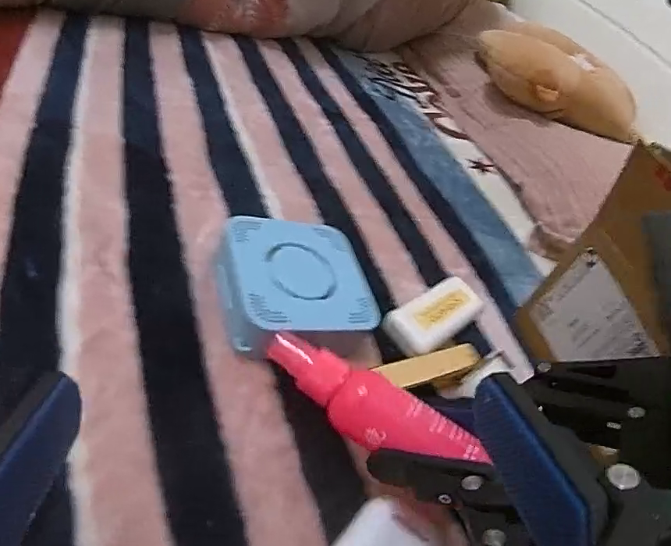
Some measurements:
The surface at 618,502 and the surface at 98,454: how much farther off is the second one, in millimeters?
104
Give me the range from the camera to the surface at 1,347. Measure in millimeters.
176
What's the depth to the surface at 631,136, in millimeters?
630
